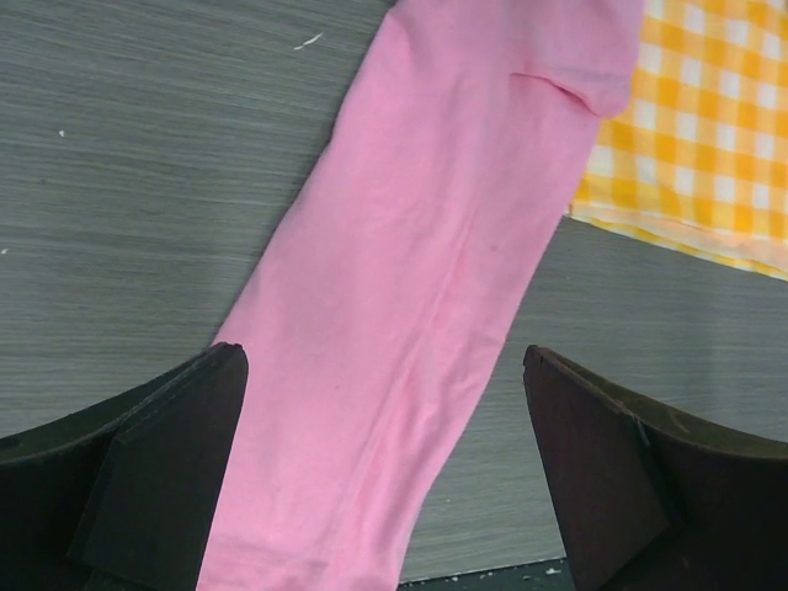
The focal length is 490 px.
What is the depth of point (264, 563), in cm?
30.9
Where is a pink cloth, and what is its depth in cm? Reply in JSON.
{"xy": [373, 313], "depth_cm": 33.3}
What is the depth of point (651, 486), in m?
0.08
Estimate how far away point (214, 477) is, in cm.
12.3
